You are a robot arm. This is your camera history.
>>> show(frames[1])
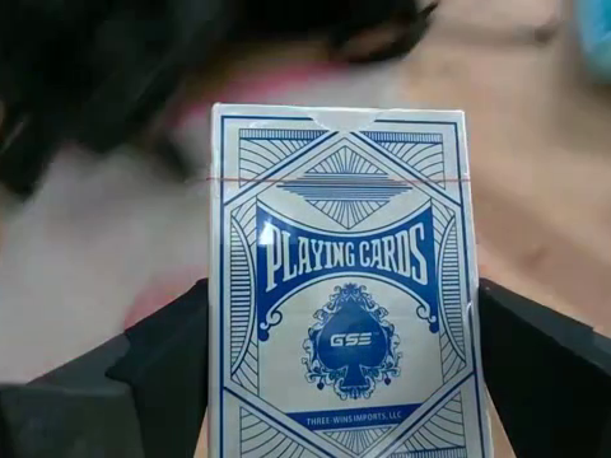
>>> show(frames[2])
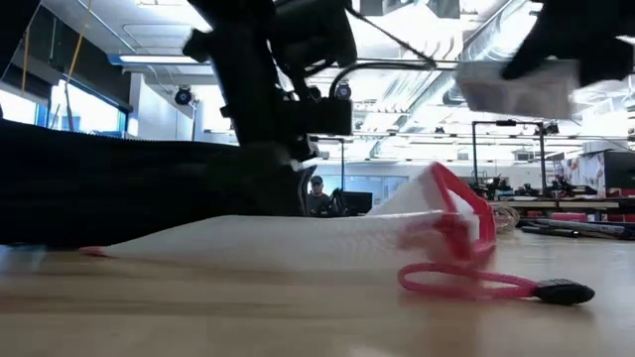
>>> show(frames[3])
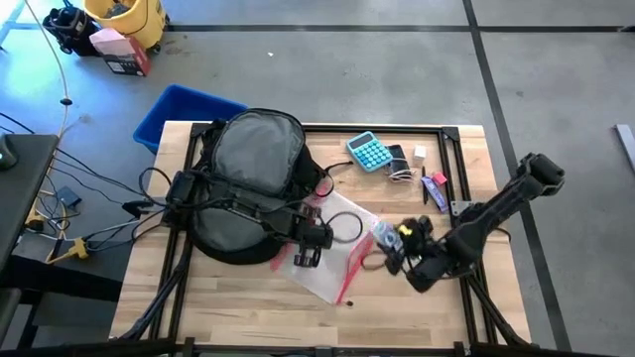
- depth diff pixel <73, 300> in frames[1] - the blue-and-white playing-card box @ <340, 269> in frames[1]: 198 millimeters
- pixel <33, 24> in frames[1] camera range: 219 millimeters
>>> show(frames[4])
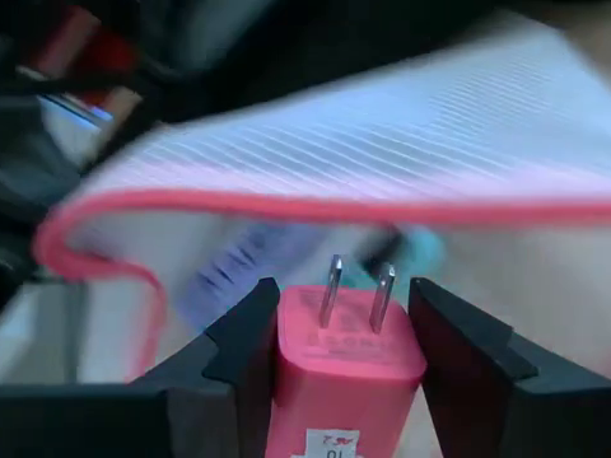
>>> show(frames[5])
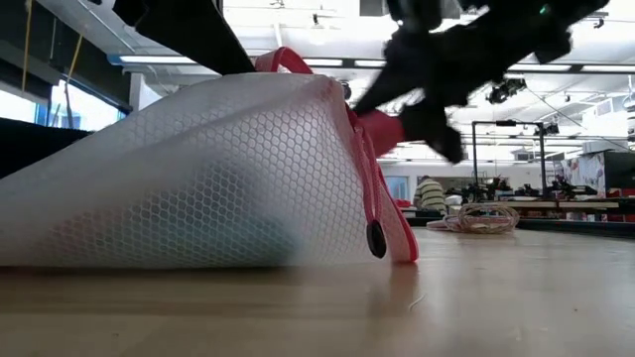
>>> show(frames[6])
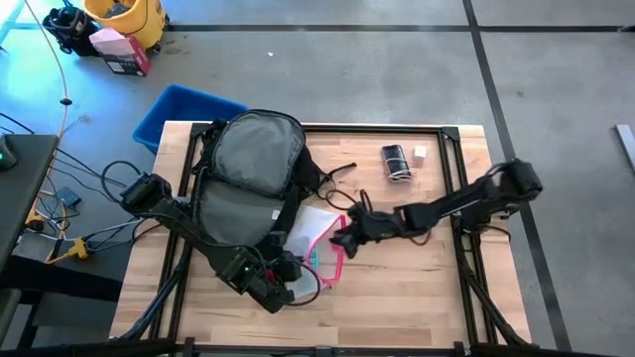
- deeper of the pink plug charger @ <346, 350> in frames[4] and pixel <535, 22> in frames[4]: pixel <535, 22> in frames[4]
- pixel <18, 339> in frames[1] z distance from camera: 283 millimeters
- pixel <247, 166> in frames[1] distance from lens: 91 millimeters
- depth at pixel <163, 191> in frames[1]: 322 millimeters
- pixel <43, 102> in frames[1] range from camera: 230 millimeters
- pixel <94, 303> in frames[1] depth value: 286 millimeters
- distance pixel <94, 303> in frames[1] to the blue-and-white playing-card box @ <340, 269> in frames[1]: 252 millimeters
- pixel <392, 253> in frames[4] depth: 227 millimeters
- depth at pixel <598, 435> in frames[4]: 43 millimeters
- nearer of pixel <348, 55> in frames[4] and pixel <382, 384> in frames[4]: pixel <382, 384> in frames[4]
